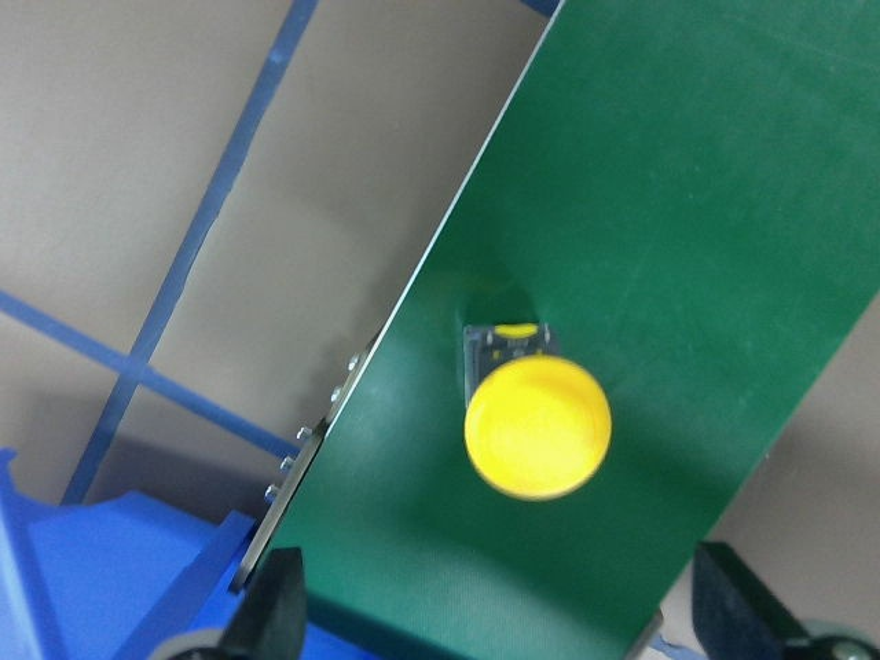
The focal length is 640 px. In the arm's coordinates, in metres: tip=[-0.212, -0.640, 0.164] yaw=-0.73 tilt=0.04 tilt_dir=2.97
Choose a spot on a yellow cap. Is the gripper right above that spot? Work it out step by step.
Yellow cap: pixel (539, 413)
Where the gripper would land: (485, 453)
Gap right in the image ≈ 0.013 m
Gap up in the image ≈ 0.033 m
Image right, in the arm's axes = (cos(yaw), sin(yaw)) = (cos(-0.73), sin(-0.73)) = (0.745, -0.667)
Image up, in the arm's axes = (-sin(yaw), cos(yaw)) = (0.667, 0.745)
Move = gap right · image right + gap up · image up = 0.013 · (0.745, -0.667) + 0.033 · (0.667, 0.745) = (0.032, 0.016) m
Goal = tip + move = (-0.212, -0.640) + (0.032, 0.016) = (-0.180, -0.624) m
Distance to move = √(0.032² + 0.016²) = 0.036 m
Lined up (within 0.02 m)? 0.036 ≥ 0.02, so no
